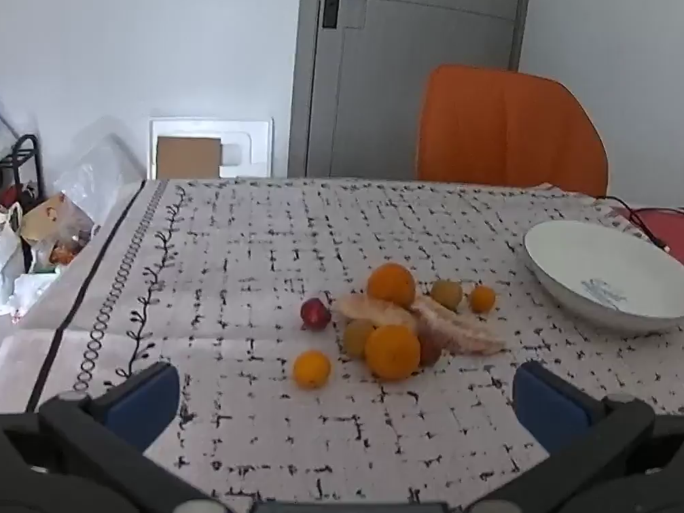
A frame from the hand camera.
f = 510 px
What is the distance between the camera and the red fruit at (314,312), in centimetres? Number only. 39.2
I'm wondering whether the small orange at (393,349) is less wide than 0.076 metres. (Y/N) Y
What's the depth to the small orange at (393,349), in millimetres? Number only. 342
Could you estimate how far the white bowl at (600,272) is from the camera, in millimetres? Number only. 523
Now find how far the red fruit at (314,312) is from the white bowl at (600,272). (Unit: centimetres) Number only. 34.0
